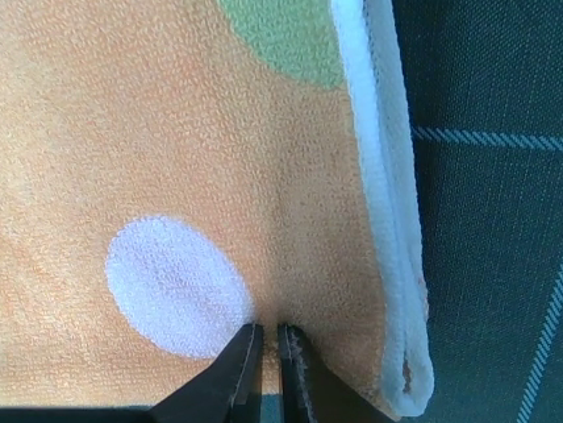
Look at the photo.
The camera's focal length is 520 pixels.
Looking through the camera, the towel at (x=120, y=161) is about 14 cm away.
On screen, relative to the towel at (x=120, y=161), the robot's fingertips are lower.
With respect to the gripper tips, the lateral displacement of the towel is 4 cm left.
